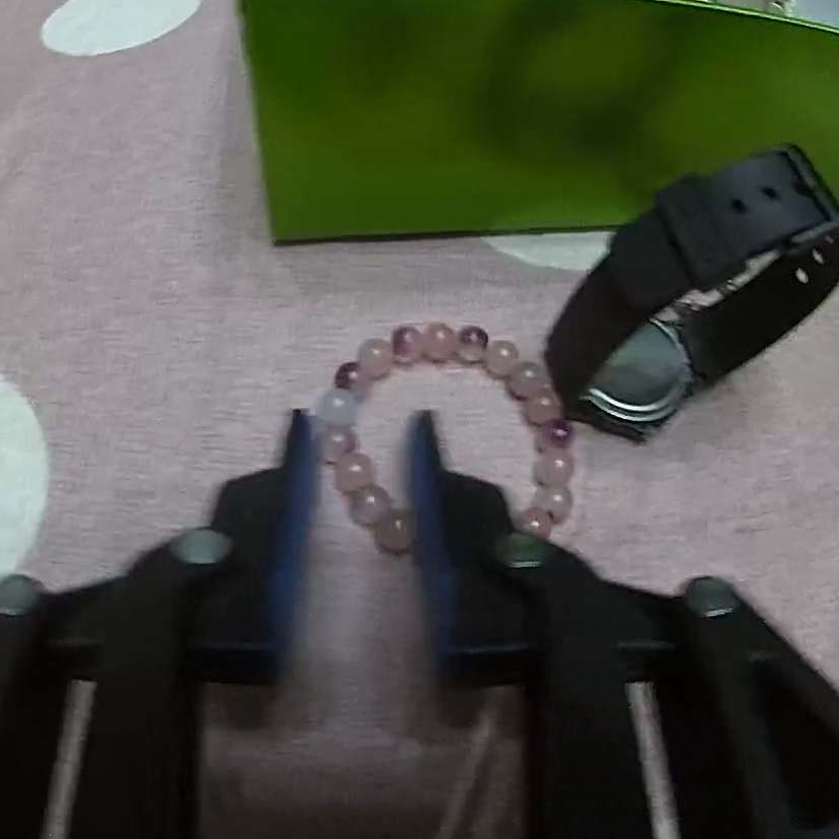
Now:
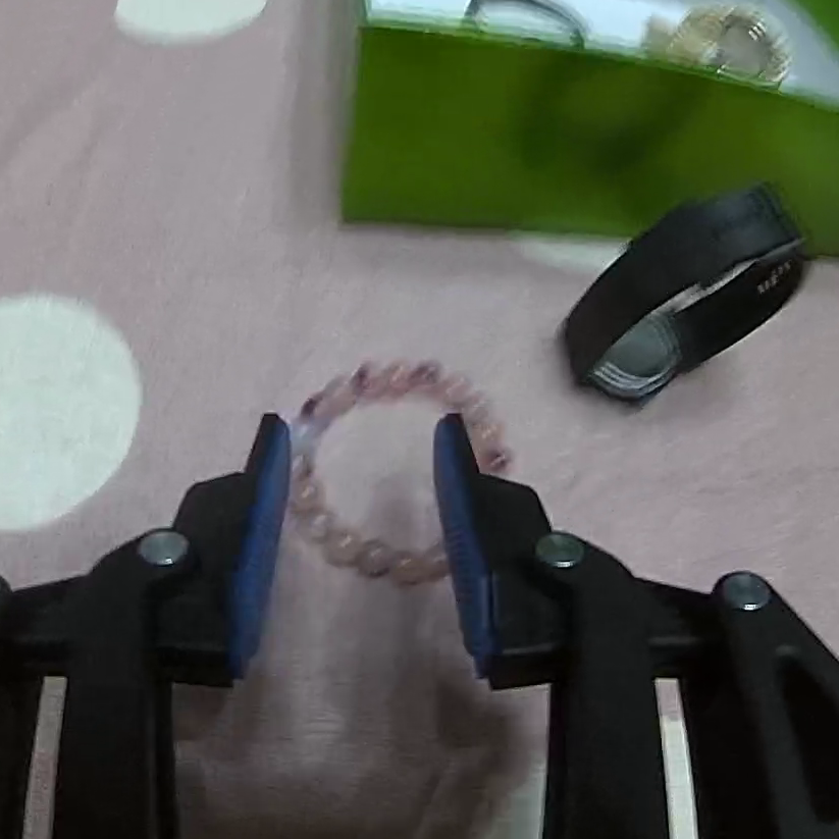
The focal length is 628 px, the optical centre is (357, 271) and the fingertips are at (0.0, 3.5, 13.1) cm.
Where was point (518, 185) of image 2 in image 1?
[486, 177]
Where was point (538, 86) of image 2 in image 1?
[497, 47]
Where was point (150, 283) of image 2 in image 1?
[61, 334]
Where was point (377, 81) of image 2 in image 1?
[291, 59]
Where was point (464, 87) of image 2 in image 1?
[404, 56]
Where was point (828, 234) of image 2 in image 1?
out of view
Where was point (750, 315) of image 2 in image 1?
[782, 312]
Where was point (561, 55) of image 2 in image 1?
[522, 5]
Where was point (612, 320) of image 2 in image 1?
[601, 324]
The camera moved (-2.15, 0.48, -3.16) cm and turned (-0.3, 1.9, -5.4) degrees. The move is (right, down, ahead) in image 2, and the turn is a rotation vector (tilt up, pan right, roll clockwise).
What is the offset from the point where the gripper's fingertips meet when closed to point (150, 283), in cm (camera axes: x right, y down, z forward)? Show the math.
In image 1: (61, 334)
Lens distortion: too large to triangulate
Estimated depth ≈ 17.5 cm
Right of the camera ≈ -6.0 cm
Down from the camera ≈ 0.4 cm
From the fingertips = (right, down, depth) - fingertips = (-6.0, 0.4, 17.5) - (0.0, 3.5, 13.1) = (-6.0, -3.1, 4.4) cm
Between the fingers? no
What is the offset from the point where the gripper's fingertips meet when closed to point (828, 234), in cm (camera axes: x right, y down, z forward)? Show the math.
In image 1: out of view, so can't triangulate
Estimated depth ≈ 19.9 cm
Right of the camera ≈ 18.9 cm
Down from the camera ≈ -1.5 cm
From the fingertips = (right, down, depth) - fingertips = (18.9, -1.5, 19.9) - (0.0, 3.5, 13.1) = (18.9, -5.0, 6.8) cm
Between the fingers? no
